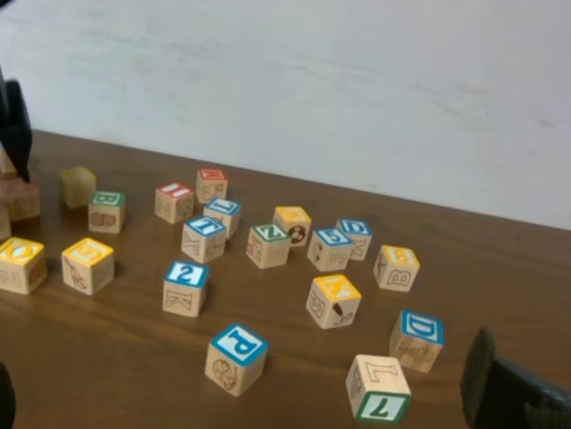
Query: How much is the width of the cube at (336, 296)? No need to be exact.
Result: approximately 4 cm
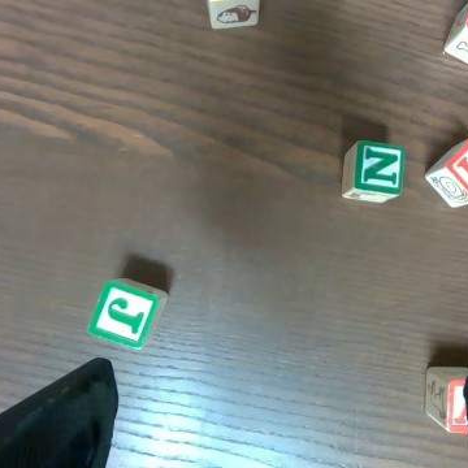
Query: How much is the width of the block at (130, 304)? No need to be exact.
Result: approximately 3 cm
